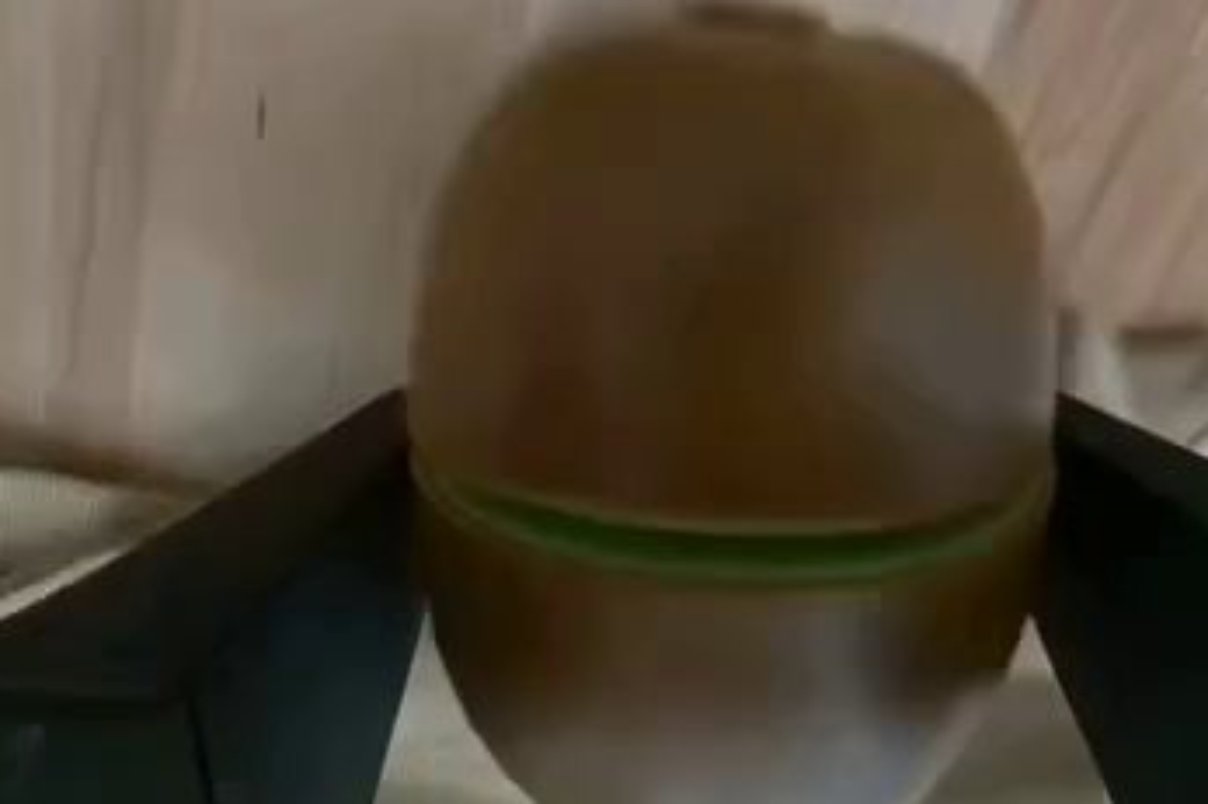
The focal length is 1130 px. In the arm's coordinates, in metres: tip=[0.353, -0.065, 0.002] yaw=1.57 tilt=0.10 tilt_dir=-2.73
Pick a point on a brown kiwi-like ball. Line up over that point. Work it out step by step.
Brown kiwi-like ball: pixel (729, 308)
Where the gripper would land: (734, 429)
Offset right in the image ≈ -0.002 m
Offset up in the image ≈ 0.023 m
Image right, in the arm's axes = (cos(yaw), sin(yaw)) = (cos(1.57), sin(1.57)) = (0.001, 1.000)
Image up, in the arm's axes = (-sin(yaw), cos(yaw)) = (-1.000, 0.001)
Move = offset right × image right + offset up × image up = -0.002 × (0.001, 1.000) + 0.023 × (-1.000, 0.001) = (-0.023, -0.002) m
Goal = tip + move = (0.353, -0.065) + (-0.023, -0.002) = (0.330, -0.067) m
Distance to move = √((-0.023)² + (-0.002)²) = 0.023 m
Lined up to begin with (within 0.02 m)? 0.023 ≥ 0.02, so no
